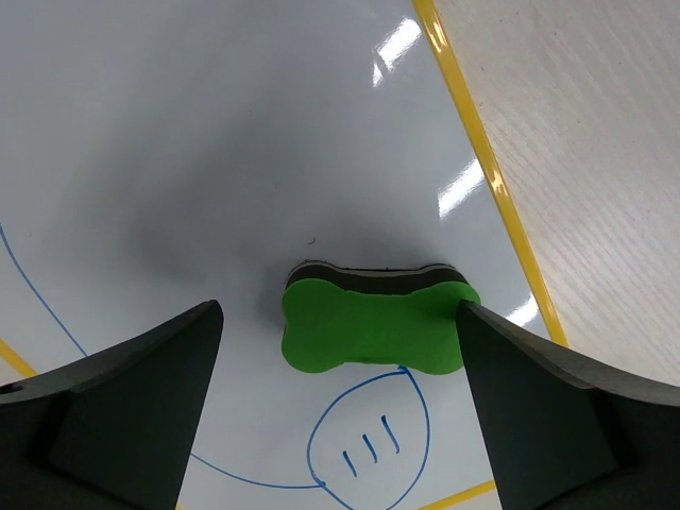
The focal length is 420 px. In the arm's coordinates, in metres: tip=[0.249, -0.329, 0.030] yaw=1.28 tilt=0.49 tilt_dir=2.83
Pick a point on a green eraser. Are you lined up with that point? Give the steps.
Green eraser: at (347, 316)
Spot straight below the gripper: (337, 304)
Gap right in the picture ≈ 0.004 m
Gap up in the picture ≈ -0.005 m
Picture right, in the arm's axes = (cos(yaw), sin(yaw)) = (cos(1.28), sin(1.28)) = (0.287, 0.958)
Picture up, in the arm's axes = (-sin(yaw), cos(yaw)) = (-0.958, 0.287)
Move = gap right × picture right + gap up × picture up = 0.004 × (0.287, 0.958) + (-0.005) × (-0.958, 0.287) = (0.006, 0.002) m
Target = tip + move = (0.249, -0.329) + (0.006, 0.002) = (0.255, -0.327) m
Length of the move = √(0.006² + 0.002²) = 0.006 m
Lined up (within 0.02 m)? 0.006 < 0.02, so yes
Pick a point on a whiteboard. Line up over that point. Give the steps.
Whiteboard: at (197, 148)
Spot straight below the gripper: (337, 304)
Gap right in the picture ≈ -0.049 m
Gap up in the picture ≈ 0.054 m
Picture right, in the arm's axes = (cos(yaw), sin(yaw)) = (cos(1.28), sin(1.28)) = (0.287, 0.958)
Picture up, in the arm's axes = (-sin(yaw), cos(yaw)) = (-0.958, 0.287)
Move = gap right × picture right + gap up × picture up = -0.049 × (0.287, 0.958) + 0.054 × (-0.958, 0.287) = (-0.066, -0.031) m
Target = tip + move = (0.249, -0.329) + (-0.066, -0.031) = (0.183, -0.360) m
Length of the move = √((-0.066)² + (-0.031)²) = 0.073 m
Lined up to begin with (within 0.02 m)? 0.073 ≥ 0.02, so no
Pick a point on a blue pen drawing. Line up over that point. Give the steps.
Blue pen drawing: at (402, 470)
Spot straight below the gripper: (337, 304)
Gap right in the picture ≈ 0.032 m
Gap up in the picture ≈ -0.106 m
Picture right, in the arm's axes = (cos(yaw), sin(yaw)) = (cos(1.28), sin(1.28)) = (0.287, 0.958)
Picture up, in the arm's axes = (-sin(yaw), cos(yaw)) = (-0.958, 0.287)
Move = gap right × picture right + gap up × picture up = 0.032 × (0.287, 0.958) + (-0.106) × (-0.958, 0.287) = (0.111, 0.000) m
Target = tip + move = (0.249, -0.329) + (0.111, 0.000) = (0.360, -0.329) m
Length of the move = √(0.111² + 0.000²) = 0.111 m
Lined up to begin with (within 0.02 m)? 0.111 ≥ 0.02, so no
